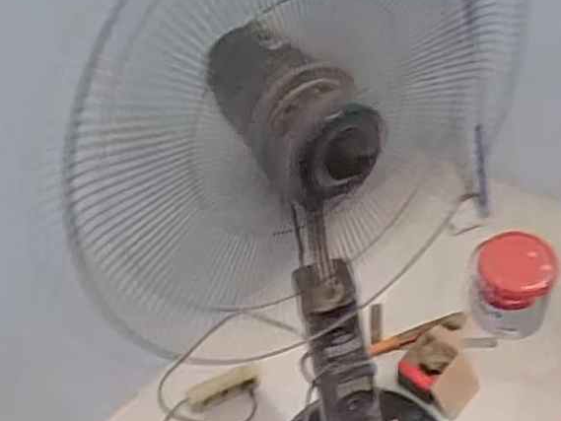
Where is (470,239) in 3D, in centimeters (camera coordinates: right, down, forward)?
(49.6, 7.2, 166.9)

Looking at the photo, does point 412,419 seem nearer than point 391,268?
No

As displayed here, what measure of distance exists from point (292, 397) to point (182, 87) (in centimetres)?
87.2

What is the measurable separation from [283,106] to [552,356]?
1.09 meters

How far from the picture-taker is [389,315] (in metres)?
1.67

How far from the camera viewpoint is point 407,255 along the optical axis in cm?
85.2

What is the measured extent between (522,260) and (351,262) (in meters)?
0.76

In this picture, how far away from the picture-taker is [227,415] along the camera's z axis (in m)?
1.46

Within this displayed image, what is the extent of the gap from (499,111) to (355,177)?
26.6 cm

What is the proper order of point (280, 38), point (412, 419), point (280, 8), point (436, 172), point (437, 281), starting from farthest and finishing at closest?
point (437, 281) → point (412, 419) → point (436, 172) → point (280, 38) → point (280, 8)

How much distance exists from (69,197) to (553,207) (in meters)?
1.48

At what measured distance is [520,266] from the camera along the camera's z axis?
142.6cm

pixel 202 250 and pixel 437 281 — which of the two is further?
pixel 437 281

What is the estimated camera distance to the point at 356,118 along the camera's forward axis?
61.0 cm

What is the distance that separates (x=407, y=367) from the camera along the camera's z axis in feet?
4.60

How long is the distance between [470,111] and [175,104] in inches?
13.40

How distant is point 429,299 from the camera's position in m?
1.68

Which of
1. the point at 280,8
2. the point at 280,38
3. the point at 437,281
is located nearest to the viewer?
the point at 280,8

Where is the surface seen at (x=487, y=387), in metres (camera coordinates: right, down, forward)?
(0.459, 0.392, 1.386)

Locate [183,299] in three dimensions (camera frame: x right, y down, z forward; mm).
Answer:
(-93, 89, 670)

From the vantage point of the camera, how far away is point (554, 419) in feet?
4.31

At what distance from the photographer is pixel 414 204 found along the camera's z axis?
81.1 centimetres

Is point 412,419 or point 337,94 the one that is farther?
point 412,419
